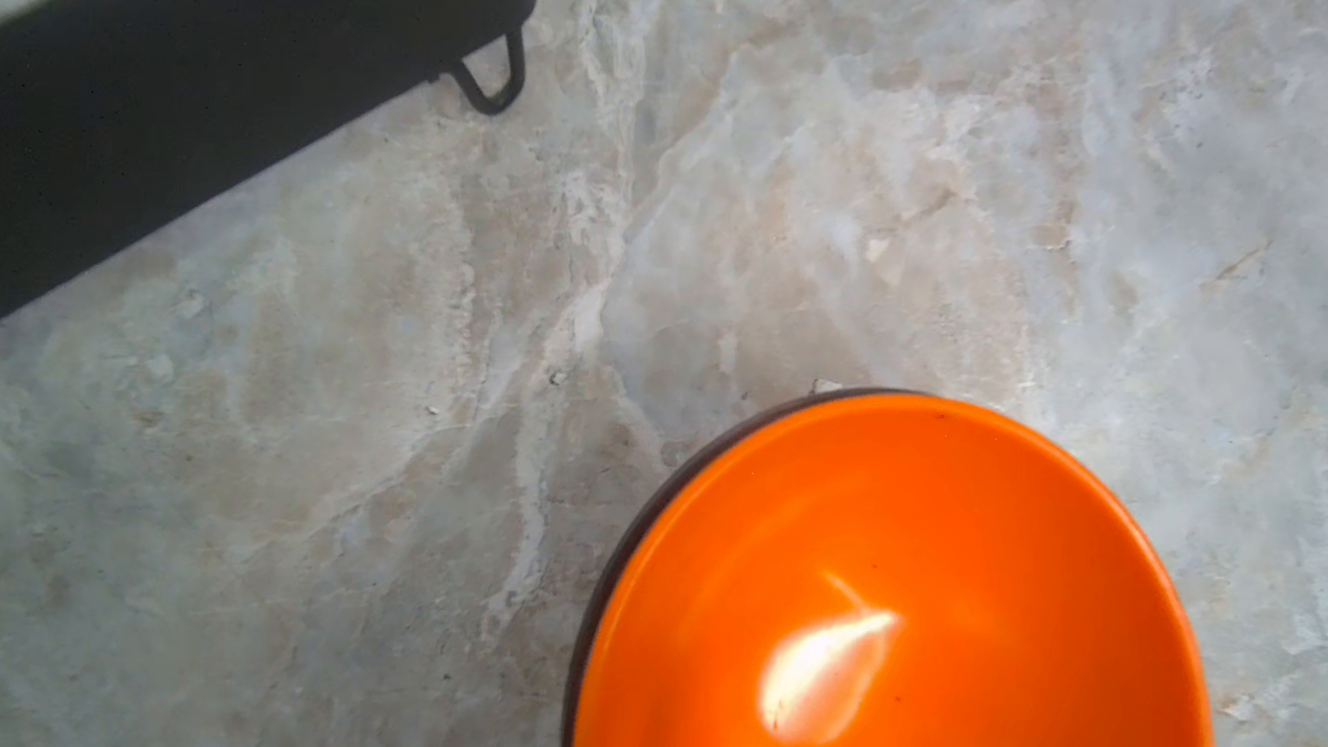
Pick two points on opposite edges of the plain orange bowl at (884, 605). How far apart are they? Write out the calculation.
True size ≈ 11.1 cm
Opposite edges: (567, 697), (1205, 697)
Apparent size = 1205 - 567 = 638 px
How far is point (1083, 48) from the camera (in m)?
0.197
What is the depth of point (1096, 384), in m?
0.188
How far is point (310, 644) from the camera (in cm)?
15.5
